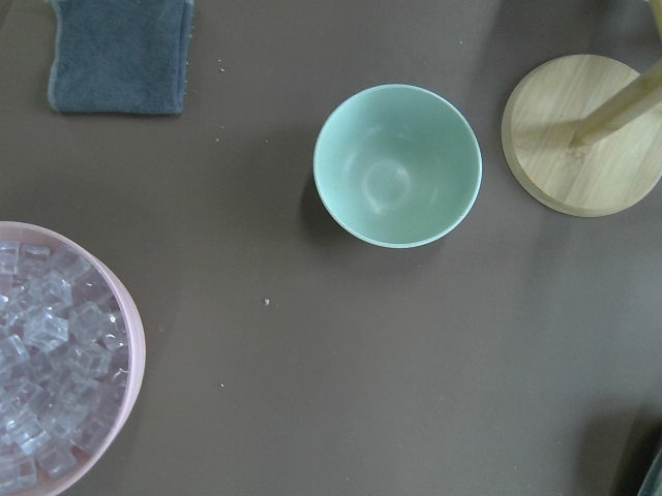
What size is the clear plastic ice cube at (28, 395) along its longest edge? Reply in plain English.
The span of the clear plastic ice cube at (28, 395) along its longest direction is 3.6 centimeters.
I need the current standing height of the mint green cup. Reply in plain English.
The mint green cup stands 5.5 centimeters high.
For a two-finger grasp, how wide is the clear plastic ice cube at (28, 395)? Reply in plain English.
The real-world width of the clear plastic ice cube at (28, 395) is close to 2.1 centimeters.
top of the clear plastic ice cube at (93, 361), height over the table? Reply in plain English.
The top of the clear plastic ice cube at (93, 361) is 5.3 centimeters above the table.
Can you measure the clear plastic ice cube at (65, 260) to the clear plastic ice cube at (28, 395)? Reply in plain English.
In the real scene, the clear plastic ice cube at (65, 260) and the clear plastic ice cube at (28, 395) are separated by 11.2 centimeters, point to point.
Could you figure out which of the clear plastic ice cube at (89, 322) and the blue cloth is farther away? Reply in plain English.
As for the clear plastic ice cube at (89, 322) and the blue cloth, the farther away is the blue cloth.
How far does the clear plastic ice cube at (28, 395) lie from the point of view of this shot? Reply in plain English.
The clear plastic ice cube at (28, 395) appears at a camera distance of 37.6 centimeters.
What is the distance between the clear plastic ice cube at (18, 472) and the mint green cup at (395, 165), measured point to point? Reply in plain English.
The direct distance between the clear plastic ice cube at (18, 472) and the mint green cup at (395, 165) works out to 39.0 centimeters.
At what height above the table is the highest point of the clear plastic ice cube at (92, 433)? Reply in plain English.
The top of the clear plastic ice cube at (92, 433) is 5.8 centimeters above the table.
